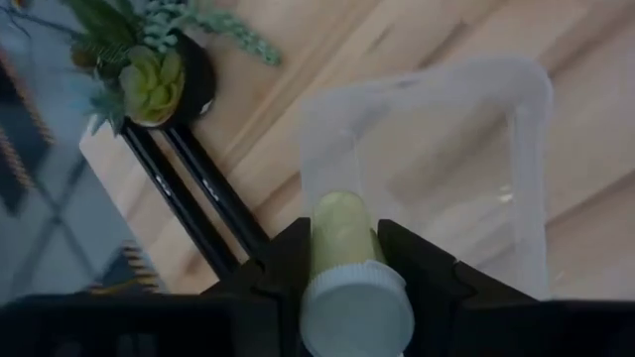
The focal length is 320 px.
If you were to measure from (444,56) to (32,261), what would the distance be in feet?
9.637

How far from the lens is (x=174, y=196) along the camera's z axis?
366 millimetres

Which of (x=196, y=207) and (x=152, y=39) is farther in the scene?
(x=196, y=207)

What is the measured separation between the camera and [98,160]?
1.465 ft

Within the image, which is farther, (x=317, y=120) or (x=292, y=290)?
(x=317, y=120)

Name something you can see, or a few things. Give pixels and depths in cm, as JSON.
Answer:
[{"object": "round white cap", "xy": [349, 283], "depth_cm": 7.2}, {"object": "small green potted plant", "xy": [149, 68], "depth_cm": 28.1}]

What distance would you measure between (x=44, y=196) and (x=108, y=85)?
2.335m

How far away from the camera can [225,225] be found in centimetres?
35.9

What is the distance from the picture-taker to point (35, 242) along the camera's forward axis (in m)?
2.144

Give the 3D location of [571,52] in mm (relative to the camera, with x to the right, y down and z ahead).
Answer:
(169, -86, 212)

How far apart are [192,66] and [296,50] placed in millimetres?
97

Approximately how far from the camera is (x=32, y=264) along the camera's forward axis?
2207 millimetres

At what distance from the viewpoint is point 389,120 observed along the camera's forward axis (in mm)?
269

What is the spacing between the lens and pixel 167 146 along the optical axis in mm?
382

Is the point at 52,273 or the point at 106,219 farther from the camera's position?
the point at 52,273

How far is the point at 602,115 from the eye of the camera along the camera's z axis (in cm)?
21.0

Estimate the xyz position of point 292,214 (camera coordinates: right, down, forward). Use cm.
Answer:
(-2.8, 3.3, 32.3)

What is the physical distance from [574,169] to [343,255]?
0.725ft
